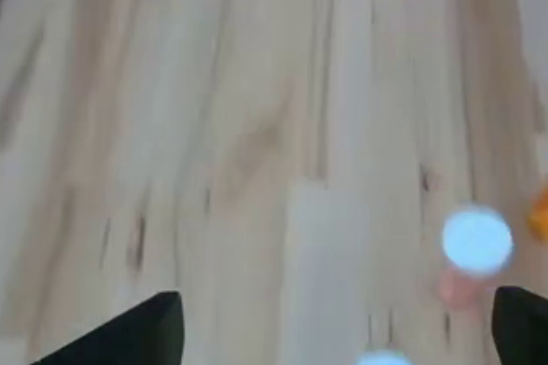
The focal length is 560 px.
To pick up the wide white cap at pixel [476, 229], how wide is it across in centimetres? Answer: 2.6 cm
